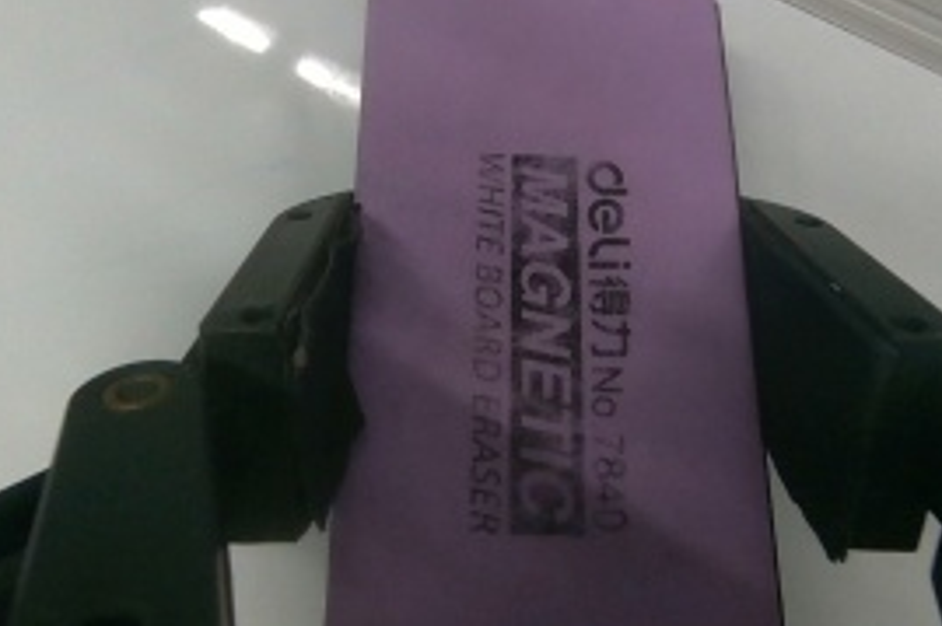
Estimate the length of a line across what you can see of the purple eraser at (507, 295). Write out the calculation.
Physical size ~ 4.2 cm
Edges: (355, 295), (744, 295)
Size in pixels = 744 - 355 = 389 px
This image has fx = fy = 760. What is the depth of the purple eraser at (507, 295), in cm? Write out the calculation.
Depth = focal length * physical size / size in pixels = 760 * 4.2 / 389 = 8.2 cm
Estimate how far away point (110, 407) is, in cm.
6.3
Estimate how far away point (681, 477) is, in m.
0.076
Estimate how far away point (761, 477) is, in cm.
7.6
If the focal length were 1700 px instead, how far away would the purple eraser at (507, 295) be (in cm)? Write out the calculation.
Depth = focal length * physical size / size in pixels = 1700 * 4.2 / 389 = 18.4 cm
